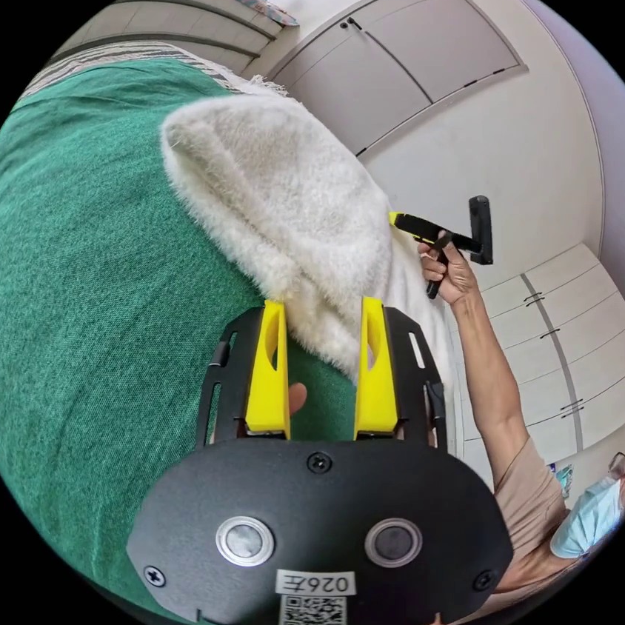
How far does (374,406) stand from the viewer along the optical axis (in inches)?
2.70

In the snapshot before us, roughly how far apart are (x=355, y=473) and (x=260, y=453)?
0.03m

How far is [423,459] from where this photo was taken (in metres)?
0.04

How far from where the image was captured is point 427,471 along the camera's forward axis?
0.139 ft

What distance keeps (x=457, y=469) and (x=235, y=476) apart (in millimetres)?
62

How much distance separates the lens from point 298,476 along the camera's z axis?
0.147 feet

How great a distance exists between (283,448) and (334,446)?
1.4cm

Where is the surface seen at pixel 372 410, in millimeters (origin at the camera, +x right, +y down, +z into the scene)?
(21, 35, 68)

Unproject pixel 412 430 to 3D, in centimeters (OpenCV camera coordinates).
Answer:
(3.4, 4.1, 6.0)

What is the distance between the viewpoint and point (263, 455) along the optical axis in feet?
0.16

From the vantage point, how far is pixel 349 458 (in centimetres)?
4.8

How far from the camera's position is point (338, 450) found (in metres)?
0.05

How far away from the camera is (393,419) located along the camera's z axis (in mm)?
64

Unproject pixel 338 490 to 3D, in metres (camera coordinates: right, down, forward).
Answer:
(0.006, 0.046, 0.042)

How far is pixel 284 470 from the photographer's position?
1.82 inches

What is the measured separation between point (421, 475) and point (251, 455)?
0.155ft
